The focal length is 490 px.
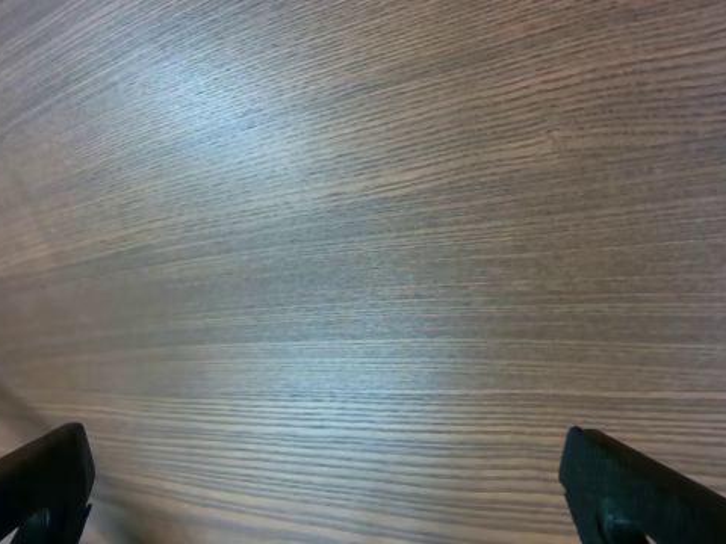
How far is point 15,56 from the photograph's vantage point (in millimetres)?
307

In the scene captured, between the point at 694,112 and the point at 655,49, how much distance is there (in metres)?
0.029

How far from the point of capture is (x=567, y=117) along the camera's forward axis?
212 mm

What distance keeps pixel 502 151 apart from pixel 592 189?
0.137 ft

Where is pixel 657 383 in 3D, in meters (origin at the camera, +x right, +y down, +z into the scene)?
(0.141, 0.054, 0.242)

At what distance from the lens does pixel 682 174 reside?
20.6cm

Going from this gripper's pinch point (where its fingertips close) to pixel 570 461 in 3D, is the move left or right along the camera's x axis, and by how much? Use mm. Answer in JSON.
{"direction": "right", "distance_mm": 45}

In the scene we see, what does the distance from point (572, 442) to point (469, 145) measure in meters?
0.163

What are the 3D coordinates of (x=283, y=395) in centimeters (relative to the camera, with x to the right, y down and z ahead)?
(-5.5, 8.5, 33.6)

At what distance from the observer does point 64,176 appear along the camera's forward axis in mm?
331

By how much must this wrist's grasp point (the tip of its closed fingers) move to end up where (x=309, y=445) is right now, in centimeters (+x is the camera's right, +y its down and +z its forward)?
(-3.3, 8.8, 25.1)

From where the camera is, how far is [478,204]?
240 millimetres

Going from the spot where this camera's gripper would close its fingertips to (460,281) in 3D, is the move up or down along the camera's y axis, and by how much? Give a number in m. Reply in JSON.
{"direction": "up", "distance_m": 0.029}

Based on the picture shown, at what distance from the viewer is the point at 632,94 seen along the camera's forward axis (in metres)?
0.201

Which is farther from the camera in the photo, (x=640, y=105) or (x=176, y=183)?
(x=176, y=183)

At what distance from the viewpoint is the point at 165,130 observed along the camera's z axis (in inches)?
11.30

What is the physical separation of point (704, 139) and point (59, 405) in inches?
20.66

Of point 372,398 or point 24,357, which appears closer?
point 372,398

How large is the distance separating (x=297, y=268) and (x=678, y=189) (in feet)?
0.628

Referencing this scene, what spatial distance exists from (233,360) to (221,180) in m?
0.128

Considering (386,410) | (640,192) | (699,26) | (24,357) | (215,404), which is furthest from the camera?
(24,357)

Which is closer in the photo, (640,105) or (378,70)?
(640,105)

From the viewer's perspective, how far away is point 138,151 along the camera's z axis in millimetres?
300

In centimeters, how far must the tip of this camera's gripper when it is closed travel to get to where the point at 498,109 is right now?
17.7

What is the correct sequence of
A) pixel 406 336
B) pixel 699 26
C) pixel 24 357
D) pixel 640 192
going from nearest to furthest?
pixel 699 26
pixel 640 192
pixel 406 336
pixel 24 357

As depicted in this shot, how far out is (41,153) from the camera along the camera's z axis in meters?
0.331

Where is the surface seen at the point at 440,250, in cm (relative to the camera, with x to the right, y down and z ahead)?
(4.0, -1.1, 25.5)
